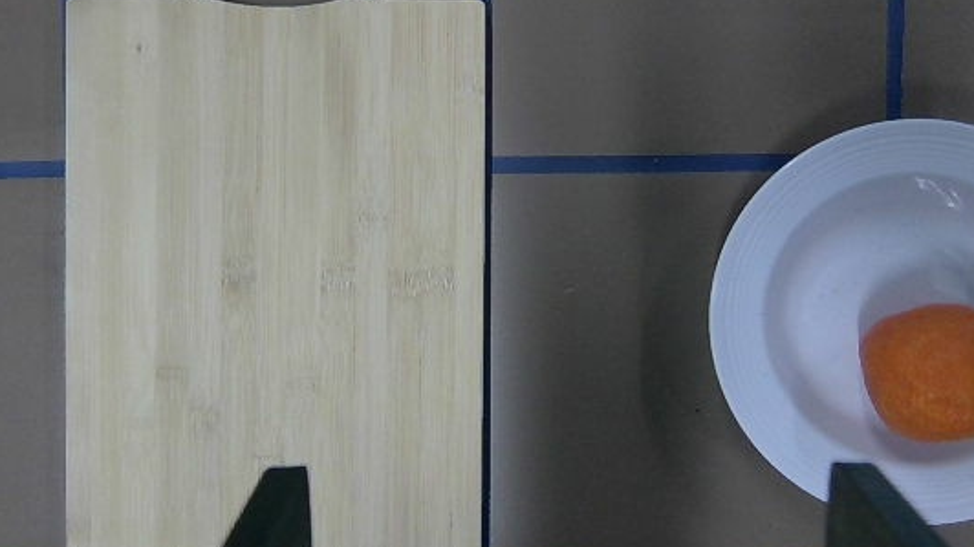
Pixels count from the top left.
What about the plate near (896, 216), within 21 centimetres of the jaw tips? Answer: no
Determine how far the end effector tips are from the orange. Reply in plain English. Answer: Looks like 37.2 centimetres.
